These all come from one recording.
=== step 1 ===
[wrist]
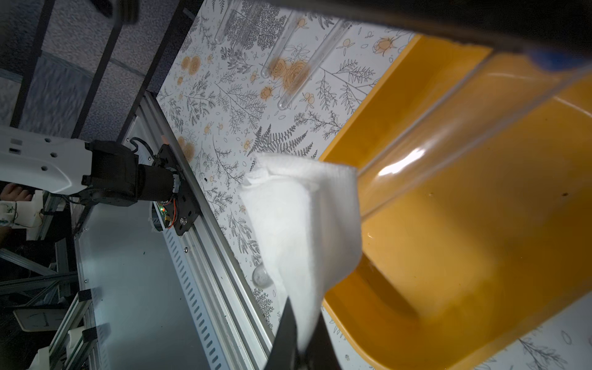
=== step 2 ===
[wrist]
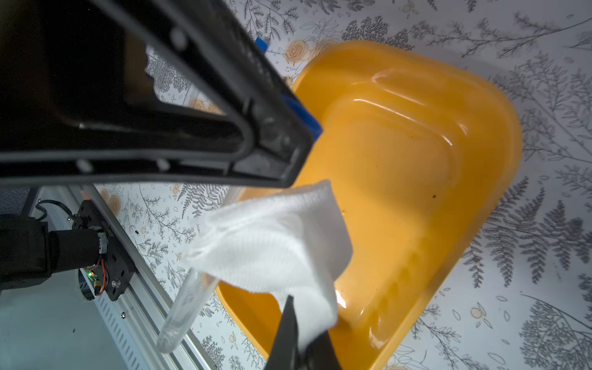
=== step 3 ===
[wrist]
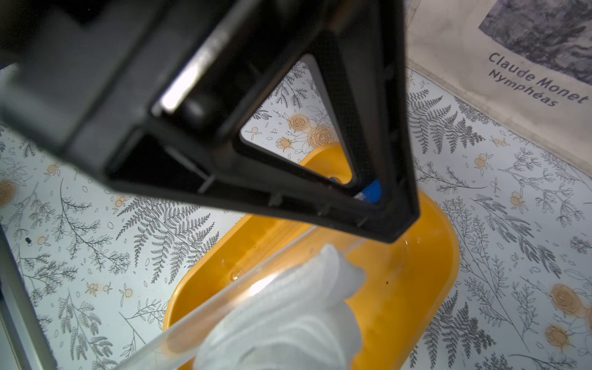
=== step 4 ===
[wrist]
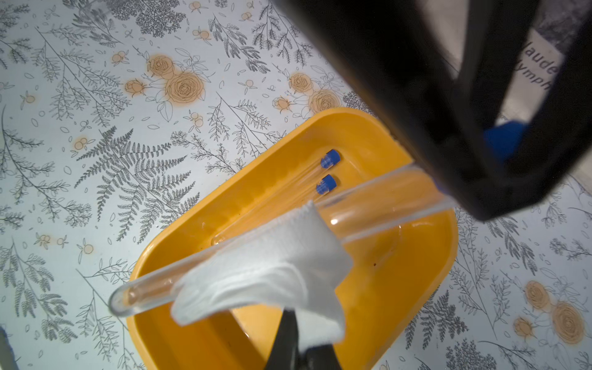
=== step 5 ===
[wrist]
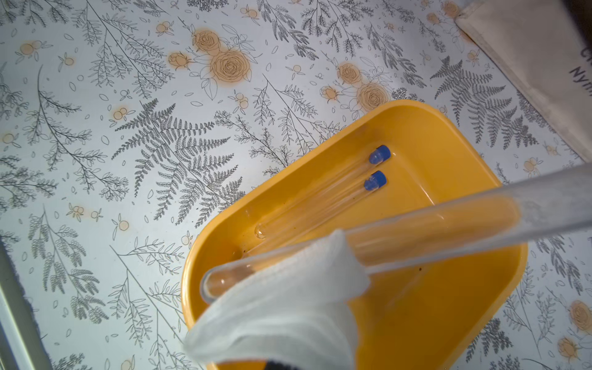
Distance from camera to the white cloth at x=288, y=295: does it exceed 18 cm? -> nope
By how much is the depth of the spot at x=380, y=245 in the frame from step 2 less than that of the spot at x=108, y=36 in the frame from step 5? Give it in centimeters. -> 7
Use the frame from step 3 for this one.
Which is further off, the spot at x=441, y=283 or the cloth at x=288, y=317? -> spot at x=441, y=283
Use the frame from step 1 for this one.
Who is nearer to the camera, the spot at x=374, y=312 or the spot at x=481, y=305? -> spot at x=481, y=305
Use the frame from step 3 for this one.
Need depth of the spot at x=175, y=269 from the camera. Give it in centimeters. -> 24
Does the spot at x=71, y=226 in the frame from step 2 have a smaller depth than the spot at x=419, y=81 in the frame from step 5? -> nope
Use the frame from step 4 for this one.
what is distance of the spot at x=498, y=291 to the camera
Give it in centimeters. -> 26
